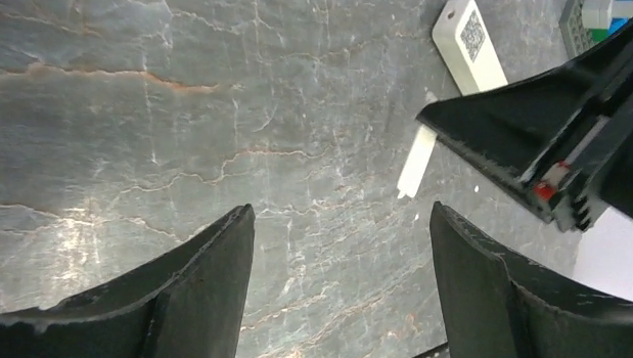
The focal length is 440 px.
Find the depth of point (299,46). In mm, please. 221 mm
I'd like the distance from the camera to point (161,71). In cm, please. 17.7 cm
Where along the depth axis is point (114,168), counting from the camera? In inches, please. 6.8 in
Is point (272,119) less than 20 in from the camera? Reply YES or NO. YES
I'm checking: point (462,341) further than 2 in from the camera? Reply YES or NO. YES
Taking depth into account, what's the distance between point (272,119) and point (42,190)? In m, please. 0.101 m
